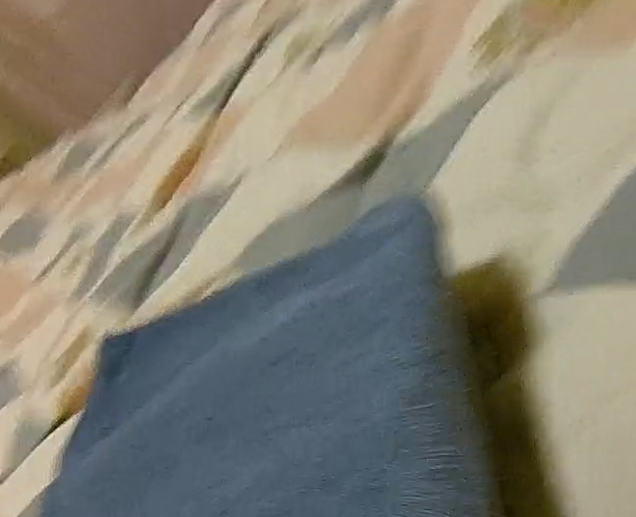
[request] In this photo, does pixel <635, 401> lie less than 39 centimetres from the point the shot was taken from?
[reply] yes
[request] In this photo, does pixel <533, 197> lie less than 11 centimetres from the point the shot was taken from?
[reply] no
[request] In this photo, does pixel <163, 212> lie less than 93 centimetres from the point the shot was taken from?
[reply] yes
[request] In this photo, does pixel <369, 95> lie less than 23 centimetres from the point the shot was taken from?
[reply] no
[request] In this photo, does pixel <361, 330> lie less than 30 centimetres from the point the shot was taken from?
[reply] yes
[request] In this photo, does pixel <596, 312> lie less than 30 centimetres from the point the shot was taken from?
[reply] yes
[request] Tell me how far into the scene pixel <634, 167> sits, measured from the camera. A rough figure will do. Say it as you would aloud.
[reply] twenty centimetres
[request] Can you measure pixel <596, 312> to pixel <369, 95>? A rough figure will do. Say it as you would aloud.
[reply] twenty-six centimetres
